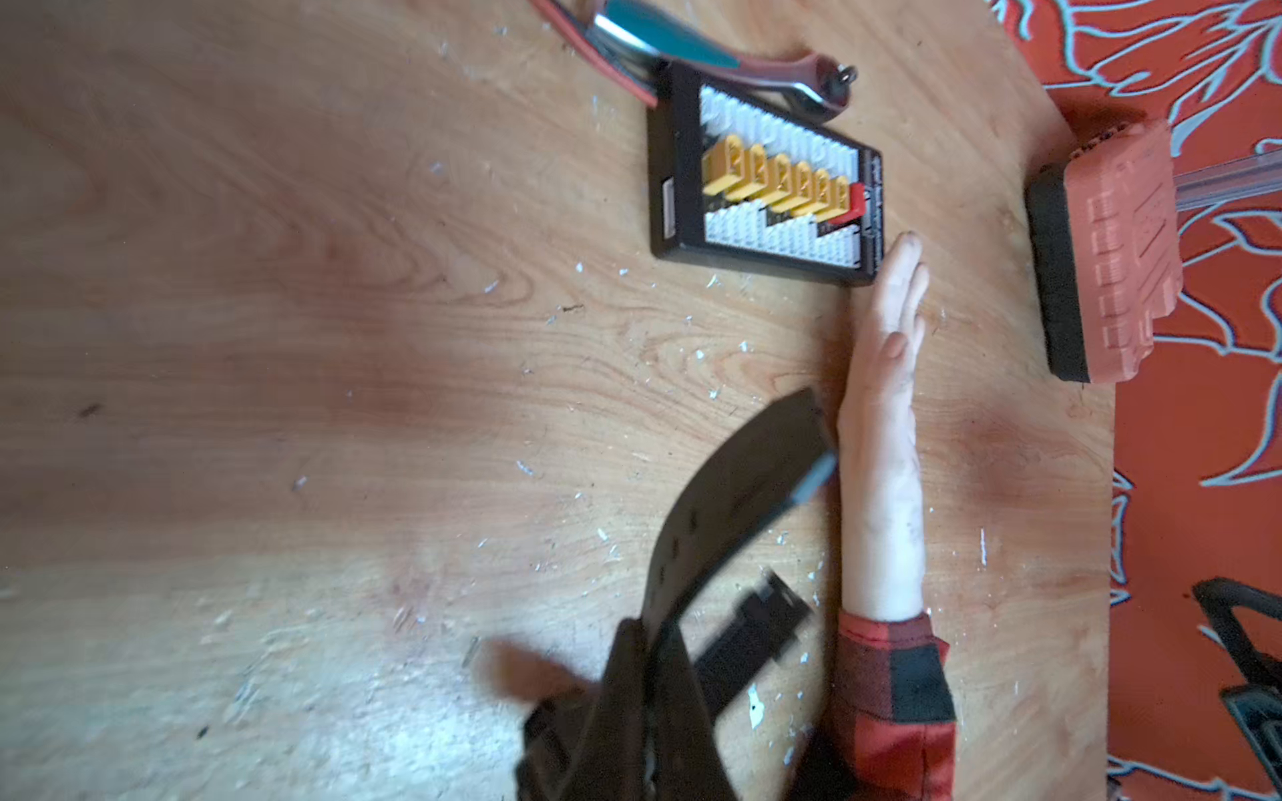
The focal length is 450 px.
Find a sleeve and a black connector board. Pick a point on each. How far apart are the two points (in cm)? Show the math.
Sleeve: at (879, 752), depth ≈ 21.5 cm
Black connector board: at (705, 229), depth ≈ 17.7 cm
Difference across the image ≈ 23.9 cm
Depth difference = 21.5 − 17.7 = 3.8 cm
Distance = √(difference across the image² + depth difference²) = √(23.9² + 3.8²) = 24.2 cm
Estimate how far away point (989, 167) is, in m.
0.370
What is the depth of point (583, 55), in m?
0.168
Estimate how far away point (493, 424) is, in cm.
14.9
